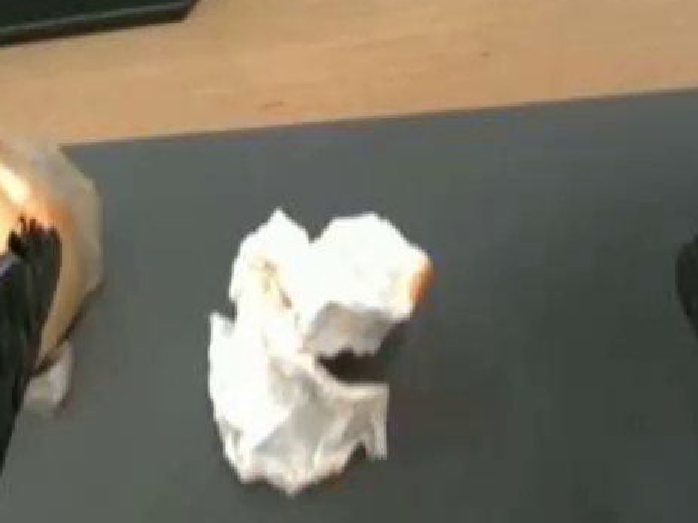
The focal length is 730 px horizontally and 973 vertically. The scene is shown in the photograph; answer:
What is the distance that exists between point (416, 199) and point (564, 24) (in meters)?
0.140

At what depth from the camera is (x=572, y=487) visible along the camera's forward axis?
0.177 m

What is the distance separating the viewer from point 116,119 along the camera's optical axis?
0.372 meters

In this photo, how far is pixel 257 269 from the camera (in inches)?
8.23

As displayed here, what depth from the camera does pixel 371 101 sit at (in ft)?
1.092

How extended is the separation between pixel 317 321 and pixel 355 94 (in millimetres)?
174

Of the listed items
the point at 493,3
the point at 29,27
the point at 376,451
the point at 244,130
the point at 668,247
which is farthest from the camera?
the point at 29,27

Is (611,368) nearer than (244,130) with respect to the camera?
Yes

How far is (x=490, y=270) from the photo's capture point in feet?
0.770

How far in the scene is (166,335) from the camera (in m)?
0.230

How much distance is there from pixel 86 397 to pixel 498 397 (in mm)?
118

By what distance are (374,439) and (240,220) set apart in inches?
4.02

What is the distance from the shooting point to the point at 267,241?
0.691 feet

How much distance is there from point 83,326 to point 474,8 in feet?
0.813

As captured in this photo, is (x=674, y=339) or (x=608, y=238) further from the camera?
(x=608, y=238)

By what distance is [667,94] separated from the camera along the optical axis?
0.299 metres

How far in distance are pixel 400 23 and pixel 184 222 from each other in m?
0.171

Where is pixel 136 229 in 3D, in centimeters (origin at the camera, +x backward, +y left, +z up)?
(-27.5, 8.1, 0.9)

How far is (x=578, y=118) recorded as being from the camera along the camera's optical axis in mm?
293

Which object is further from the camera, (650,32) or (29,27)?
(29,27)

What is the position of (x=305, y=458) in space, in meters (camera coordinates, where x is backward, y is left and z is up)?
(-0.187, 0.011, -0.038)

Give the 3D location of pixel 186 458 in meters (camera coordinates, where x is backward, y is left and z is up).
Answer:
(-0.194, 0.044, -0.040)

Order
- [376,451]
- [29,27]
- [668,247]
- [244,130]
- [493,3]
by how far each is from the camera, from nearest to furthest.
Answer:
[376,451], [668,247], [244,130], [493,3], [29,27]
